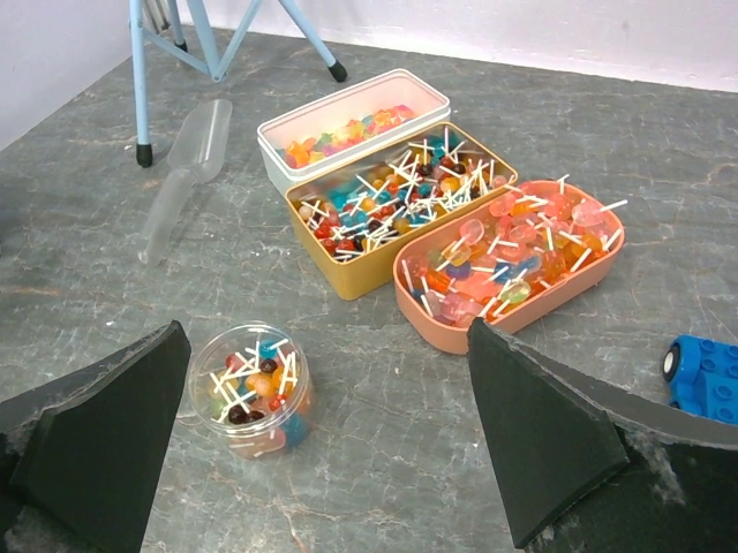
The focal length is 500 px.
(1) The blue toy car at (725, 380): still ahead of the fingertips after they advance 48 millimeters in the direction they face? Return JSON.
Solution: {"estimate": true}
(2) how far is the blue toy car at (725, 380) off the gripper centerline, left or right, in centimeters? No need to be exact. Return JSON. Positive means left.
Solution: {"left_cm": -26}
